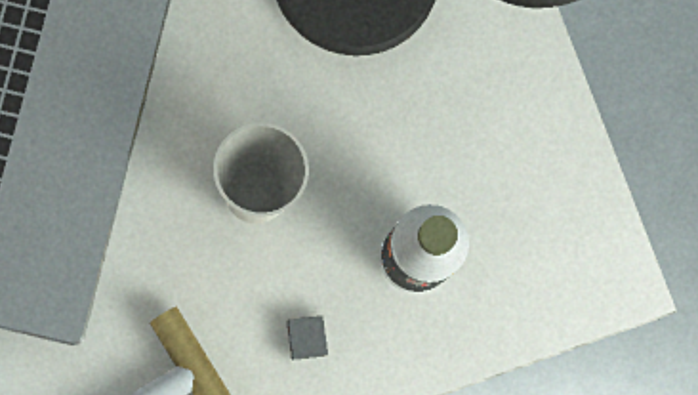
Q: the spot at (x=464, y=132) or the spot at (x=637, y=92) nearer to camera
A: the spot at (x=464, y=132)
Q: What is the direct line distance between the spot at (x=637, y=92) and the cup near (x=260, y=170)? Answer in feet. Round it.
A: 3 feet
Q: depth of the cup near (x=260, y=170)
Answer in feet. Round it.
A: 5 feet
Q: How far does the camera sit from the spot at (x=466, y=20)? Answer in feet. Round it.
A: 5 feet
